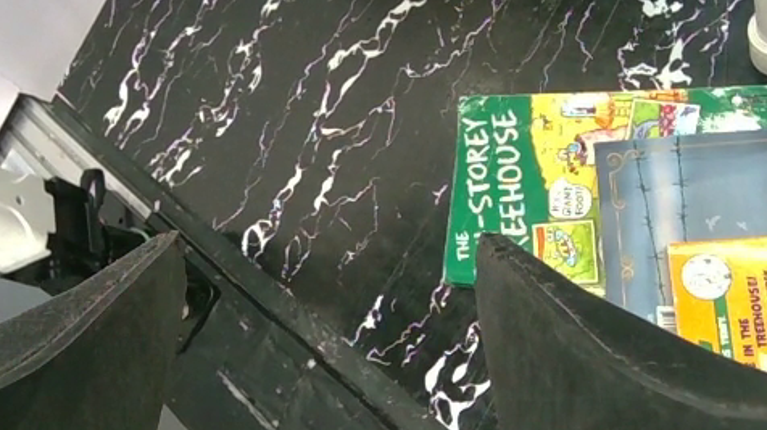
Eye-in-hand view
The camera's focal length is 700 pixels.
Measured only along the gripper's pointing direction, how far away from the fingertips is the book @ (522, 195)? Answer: It's 7.5 inches.
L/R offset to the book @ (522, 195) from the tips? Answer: Something like 5.2 inches right.
